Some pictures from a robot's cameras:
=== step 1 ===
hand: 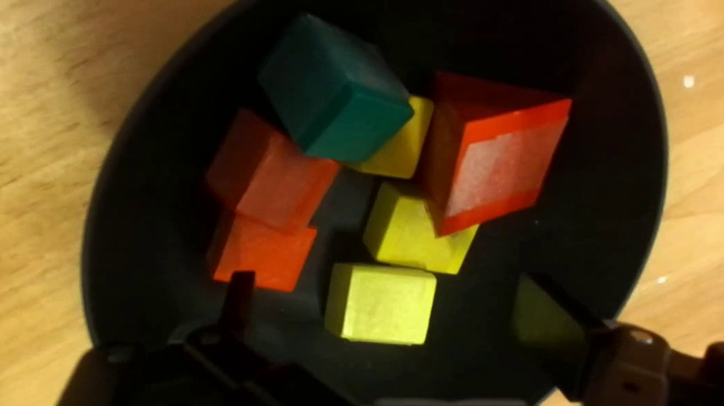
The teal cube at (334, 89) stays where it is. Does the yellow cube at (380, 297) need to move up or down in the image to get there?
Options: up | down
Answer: up
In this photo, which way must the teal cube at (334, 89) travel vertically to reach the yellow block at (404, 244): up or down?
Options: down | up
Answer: down
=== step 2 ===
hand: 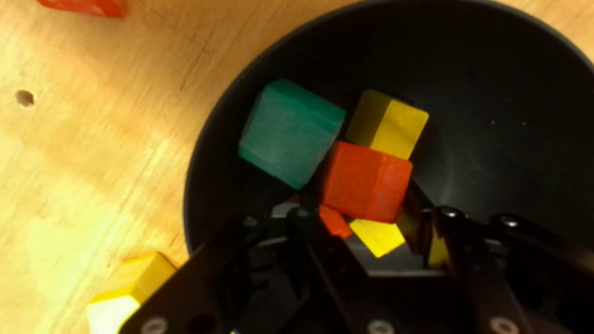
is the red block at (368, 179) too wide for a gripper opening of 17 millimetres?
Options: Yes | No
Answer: Yes
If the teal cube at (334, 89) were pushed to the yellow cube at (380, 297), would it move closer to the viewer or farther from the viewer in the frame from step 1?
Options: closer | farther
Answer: farther
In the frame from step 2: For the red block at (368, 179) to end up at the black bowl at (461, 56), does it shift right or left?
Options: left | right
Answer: right
